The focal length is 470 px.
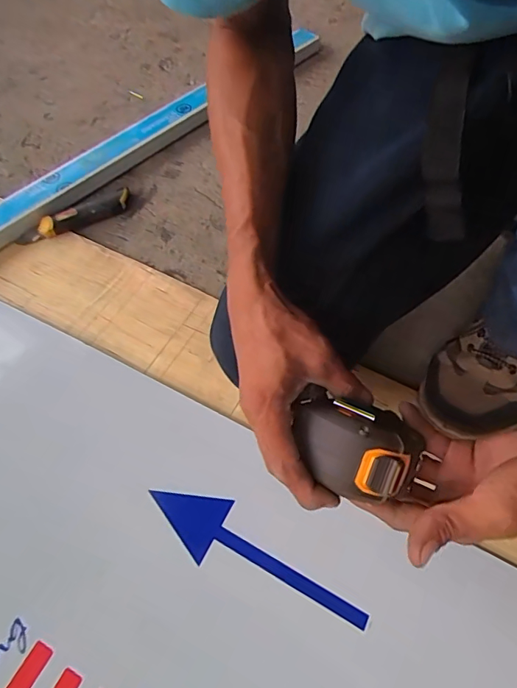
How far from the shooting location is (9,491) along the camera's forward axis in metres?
0.56

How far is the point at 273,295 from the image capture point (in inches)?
12.46

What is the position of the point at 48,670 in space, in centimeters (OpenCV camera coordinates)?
(-15.7, 24.3, 37.3)

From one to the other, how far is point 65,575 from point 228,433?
29.0 centimetres

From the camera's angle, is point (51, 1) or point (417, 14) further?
point (51, 1)

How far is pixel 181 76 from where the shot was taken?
804 mm

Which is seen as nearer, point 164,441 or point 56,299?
point 56,299

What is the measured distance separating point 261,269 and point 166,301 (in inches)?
10.05

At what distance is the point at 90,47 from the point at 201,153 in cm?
42.6

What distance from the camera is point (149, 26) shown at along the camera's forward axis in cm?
89.9

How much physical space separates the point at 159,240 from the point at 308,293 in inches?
11.84

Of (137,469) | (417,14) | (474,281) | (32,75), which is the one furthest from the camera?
(32,75)

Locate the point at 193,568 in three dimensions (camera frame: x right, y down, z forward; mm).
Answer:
(-58, 199, 436)

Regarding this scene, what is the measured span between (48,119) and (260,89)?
559 millimetres

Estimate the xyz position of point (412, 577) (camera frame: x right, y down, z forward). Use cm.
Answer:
(14.3, 21.5, 45.1)

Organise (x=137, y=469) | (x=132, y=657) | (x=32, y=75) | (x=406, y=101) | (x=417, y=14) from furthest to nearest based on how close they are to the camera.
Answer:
(x=32, y=75)
(x=137, y=469)
(x=132, y=657)
(x=406, y=101)
(x=417, y=14)

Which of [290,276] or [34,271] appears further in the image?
[34,271]

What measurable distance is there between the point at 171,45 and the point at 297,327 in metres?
0.81

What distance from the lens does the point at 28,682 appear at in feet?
1.22

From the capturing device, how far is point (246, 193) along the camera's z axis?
13.19 inches

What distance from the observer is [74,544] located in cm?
62.5

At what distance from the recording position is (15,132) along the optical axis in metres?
0.73

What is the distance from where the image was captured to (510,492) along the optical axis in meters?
0.27
